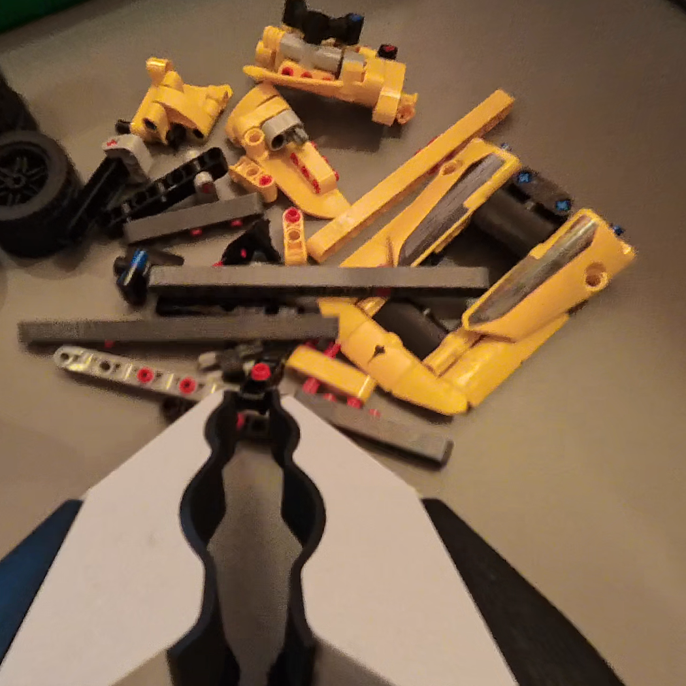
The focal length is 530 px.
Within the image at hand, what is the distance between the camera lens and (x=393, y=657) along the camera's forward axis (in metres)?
0.063

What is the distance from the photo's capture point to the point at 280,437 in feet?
0.397

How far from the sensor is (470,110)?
251 mm

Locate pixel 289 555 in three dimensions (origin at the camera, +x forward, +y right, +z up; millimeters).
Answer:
(160, -18, -70)

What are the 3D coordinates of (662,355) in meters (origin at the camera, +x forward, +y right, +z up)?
(0.202, 0.105, -0.009)

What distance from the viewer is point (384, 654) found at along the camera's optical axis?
2.47 inches

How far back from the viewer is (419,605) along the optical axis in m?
0.071

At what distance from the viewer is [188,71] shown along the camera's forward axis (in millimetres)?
258

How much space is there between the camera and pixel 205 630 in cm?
6.3

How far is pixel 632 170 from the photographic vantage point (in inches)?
9.40

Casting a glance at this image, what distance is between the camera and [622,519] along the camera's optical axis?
0.173 metres
